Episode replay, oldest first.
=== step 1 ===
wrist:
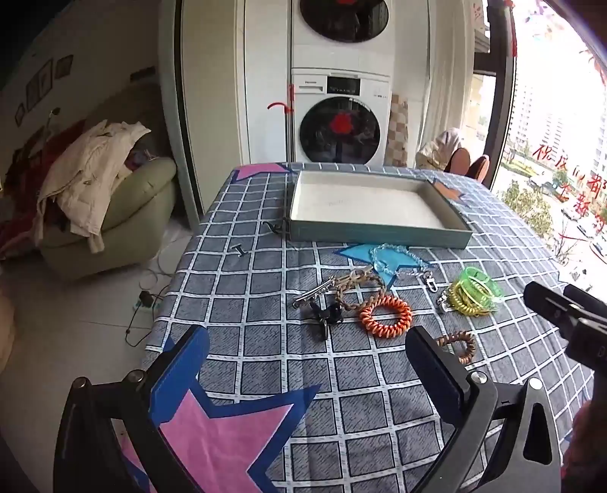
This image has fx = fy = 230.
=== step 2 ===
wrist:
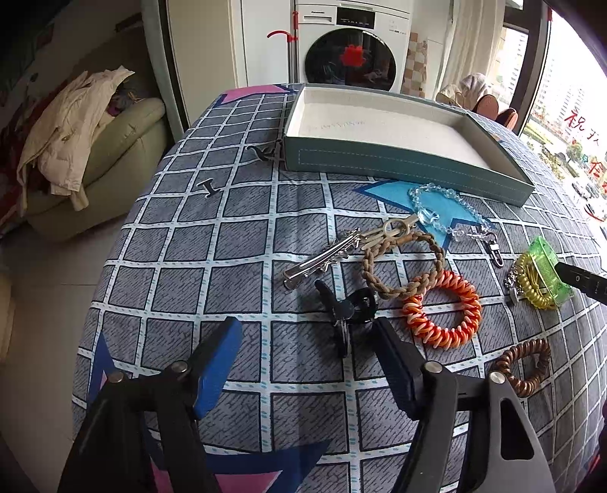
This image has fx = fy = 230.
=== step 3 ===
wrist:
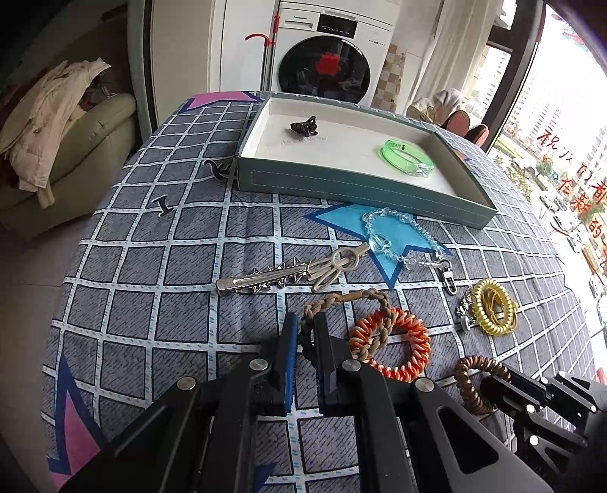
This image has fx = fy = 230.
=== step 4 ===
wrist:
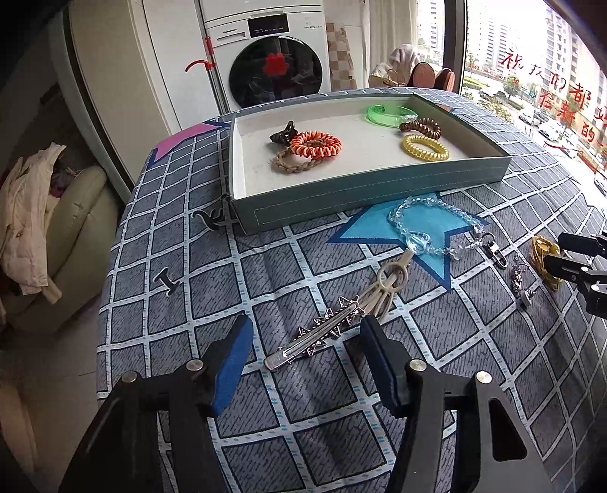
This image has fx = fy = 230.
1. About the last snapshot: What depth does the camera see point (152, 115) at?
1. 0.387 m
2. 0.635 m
2
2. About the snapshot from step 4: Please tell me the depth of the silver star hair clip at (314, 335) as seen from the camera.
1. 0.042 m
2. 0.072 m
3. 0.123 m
3
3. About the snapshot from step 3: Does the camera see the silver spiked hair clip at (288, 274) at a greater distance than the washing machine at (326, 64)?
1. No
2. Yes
1
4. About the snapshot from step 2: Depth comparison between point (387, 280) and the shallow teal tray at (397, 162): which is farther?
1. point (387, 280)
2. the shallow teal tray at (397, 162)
2
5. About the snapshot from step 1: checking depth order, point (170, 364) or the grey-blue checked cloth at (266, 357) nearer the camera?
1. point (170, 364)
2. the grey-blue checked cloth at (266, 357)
1
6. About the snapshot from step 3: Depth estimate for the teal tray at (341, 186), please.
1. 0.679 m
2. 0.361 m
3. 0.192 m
3
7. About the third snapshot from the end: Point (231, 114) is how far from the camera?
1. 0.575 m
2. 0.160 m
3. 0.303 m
3
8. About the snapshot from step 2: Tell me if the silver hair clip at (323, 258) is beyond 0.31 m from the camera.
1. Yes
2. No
2
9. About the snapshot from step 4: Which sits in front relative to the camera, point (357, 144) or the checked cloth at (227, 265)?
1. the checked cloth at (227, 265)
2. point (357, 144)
1
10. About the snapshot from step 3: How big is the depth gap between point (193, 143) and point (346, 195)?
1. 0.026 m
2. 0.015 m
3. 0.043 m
3
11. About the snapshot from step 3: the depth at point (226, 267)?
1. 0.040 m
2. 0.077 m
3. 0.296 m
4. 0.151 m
4
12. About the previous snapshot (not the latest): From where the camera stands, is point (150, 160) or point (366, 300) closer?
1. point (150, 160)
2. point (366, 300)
2
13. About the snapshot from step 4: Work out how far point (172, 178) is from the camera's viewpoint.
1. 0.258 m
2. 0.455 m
1
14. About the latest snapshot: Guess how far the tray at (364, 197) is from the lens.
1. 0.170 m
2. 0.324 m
1
